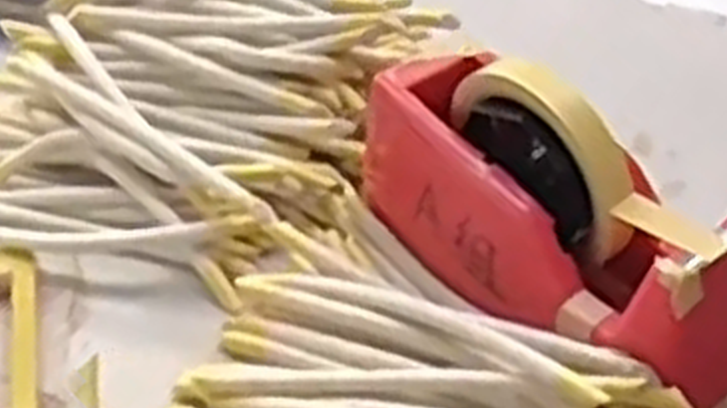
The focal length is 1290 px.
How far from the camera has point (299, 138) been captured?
2.108 ft

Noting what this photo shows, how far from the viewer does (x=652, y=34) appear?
0.83 meters

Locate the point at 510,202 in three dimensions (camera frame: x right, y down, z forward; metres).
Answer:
(0.061, -0.001, 0.532)

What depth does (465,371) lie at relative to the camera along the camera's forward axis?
0.51 meters

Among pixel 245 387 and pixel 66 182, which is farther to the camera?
pixel 66 182

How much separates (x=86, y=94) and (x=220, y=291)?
0.13 m

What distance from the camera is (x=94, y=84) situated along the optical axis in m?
0.66

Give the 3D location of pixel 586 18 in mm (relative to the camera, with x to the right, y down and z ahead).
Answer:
(148, -123, 844)

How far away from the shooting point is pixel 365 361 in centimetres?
53.6

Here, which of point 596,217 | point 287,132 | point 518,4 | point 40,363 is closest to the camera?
point 596,217

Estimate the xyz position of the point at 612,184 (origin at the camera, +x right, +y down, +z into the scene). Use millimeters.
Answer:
(100, -8, 514)

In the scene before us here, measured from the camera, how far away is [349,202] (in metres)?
0.62

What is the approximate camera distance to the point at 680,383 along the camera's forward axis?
1.635ft

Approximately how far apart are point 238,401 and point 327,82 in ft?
0.61

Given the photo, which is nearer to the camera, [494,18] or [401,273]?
[401,273]

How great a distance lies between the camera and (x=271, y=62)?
2.159ft

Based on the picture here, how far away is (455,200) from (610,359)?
10.5 centimetres

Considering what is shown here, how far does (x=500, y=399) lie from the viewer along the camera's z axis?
500 mm

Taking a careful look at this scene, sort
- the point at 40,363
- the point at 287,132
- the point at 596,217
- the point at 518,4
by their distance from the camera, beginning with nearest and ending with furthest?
1. the point at 596,217
2. the point at 40,363
3. the point at 287,132
4. the point at 518,4

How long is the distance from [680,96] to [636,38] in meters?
0.05

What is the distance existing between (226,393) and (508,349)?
0.12 metres

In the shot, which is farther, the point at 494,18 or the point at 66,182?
the point at 494,18

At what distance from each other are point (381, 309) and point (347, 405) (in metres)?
0.04
